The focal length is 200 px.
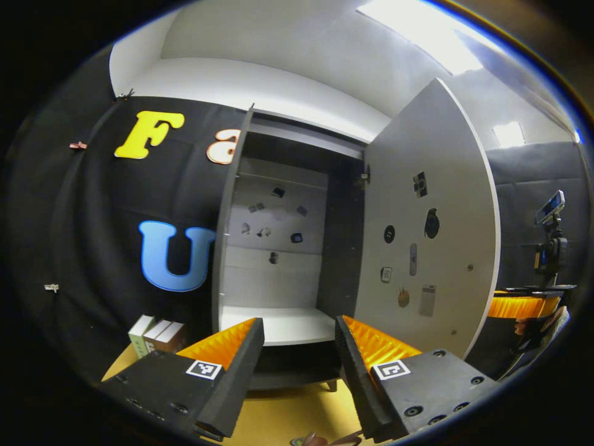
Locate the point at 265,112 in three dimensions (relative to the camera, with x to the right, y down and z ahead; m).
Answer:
(-0.086, -0.340, 0.455)

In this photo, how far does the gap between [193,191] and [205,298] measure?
52.9 cm

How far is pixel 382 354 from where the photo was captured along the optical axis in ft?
0.262

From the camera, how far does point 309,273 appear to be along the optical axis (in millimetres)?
779

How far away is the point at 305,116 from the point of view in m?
1.074

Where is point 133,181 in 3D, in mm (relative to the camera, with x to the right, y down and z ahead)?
(-708, -209, 623)

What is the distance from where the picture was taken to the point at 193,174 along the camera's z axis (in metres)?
0.768

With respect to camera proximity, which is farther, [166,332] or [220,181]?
[220,181]

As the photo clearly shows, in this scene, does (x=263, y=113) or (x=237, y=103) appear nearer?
(x=263, y=113)

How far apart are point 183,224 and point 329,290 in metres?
0.659

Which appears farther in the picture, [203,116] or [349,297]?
[203,116]

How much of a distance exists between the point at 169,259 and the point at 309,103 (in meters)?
1.313

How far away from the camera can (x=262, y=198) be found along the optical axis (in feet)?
2.552

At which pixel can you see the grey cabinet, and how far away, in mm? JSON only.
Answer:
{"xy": [276, 259], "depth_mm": 744}

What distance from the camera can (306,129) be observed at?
1.701ft

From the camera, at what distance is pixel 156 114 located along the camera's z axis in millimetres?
653

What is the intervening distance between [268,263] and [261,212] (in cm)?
22.8

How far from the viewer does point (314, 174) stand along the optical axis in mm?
868
